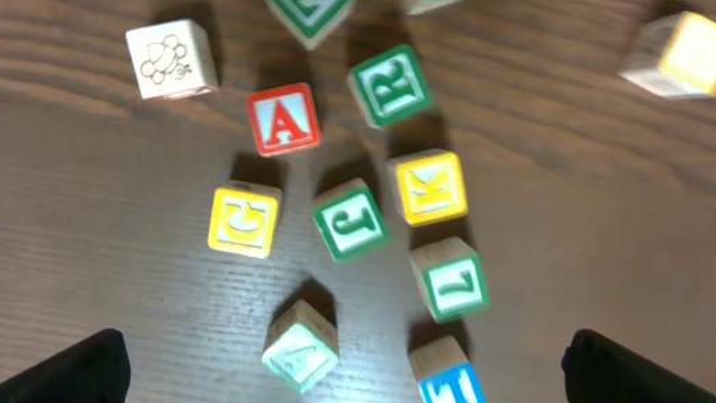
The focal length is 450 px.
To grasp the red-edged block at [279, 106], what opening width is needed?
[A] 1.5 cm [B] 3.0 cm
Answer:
B
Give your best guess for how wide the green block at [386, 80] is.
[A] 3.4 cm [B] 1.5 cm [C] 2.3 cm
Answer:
A
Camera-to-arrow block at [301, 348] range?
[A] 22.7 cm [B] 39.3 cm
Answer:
A
